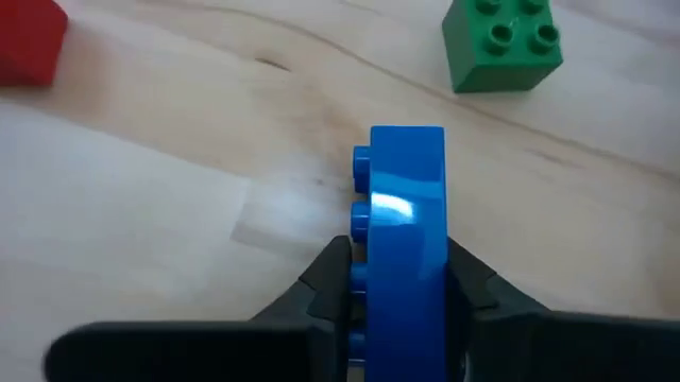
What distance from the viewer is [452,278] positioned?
0.250 ft

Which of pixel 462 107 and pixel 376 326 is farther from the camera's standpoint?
pixel 462 107

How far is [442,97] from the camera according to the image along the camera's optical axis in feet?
0.425

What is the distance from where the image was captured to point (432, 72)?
0.431 ft

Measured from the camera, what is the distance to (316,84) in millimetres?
126

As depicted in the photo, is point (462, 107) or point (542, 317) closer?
point (542, 317)

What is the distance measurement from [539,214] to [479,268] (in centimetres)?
5.9

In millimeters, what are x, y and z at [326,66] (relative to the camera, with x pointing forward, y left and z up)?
(128, 7, 47)

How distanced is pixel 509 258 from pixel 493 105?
57 mm

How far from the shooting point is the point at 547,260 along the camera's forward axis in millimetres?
119

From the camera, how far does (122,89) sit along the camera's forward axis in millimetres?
120

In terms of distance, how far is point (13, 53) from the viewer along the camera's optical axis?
4.09 inches

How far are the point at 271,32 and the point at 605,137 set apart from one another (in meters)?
0.134

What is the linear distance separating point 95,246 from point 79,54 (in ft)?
0.229

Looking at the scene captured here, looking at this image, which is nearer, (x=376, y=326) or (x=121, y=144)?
(x=376, y=326)

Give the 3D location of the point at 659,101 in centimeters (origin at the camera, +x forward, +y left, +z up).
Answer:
(13.7, -12.6, 3.7)

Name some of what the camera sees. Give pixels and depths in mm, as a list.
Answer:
- green four-stud brick (500,42): 112 mm
- blue studded plastic brick (406,212): 91 mm

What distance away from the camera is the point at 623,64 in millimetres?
139
